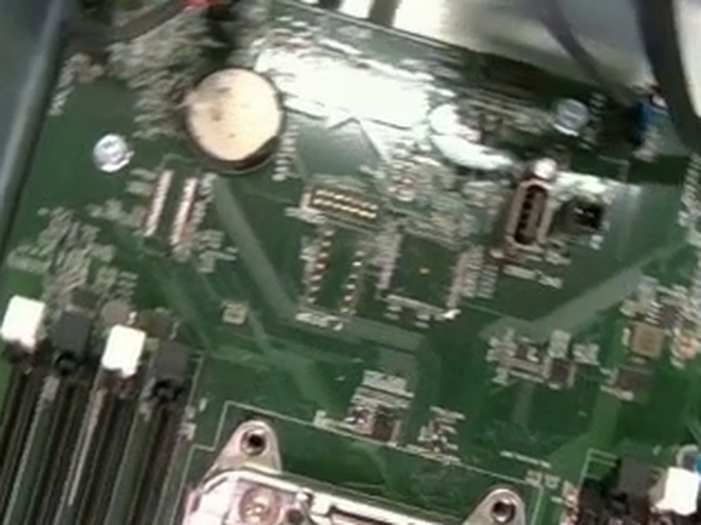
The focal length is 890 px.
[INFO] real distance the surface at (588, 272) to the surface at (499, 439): 4.2 cm
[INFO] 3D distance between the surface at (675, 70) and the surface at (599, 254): 4.7 cm
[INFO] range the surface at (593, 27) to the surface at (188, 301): 11.8 cm
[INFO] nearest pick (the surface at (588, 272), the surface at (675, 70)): The surface at (675, 70)
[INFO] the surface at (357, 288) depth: 19.4 cm
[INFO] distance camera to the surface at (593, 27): 22.0 cm
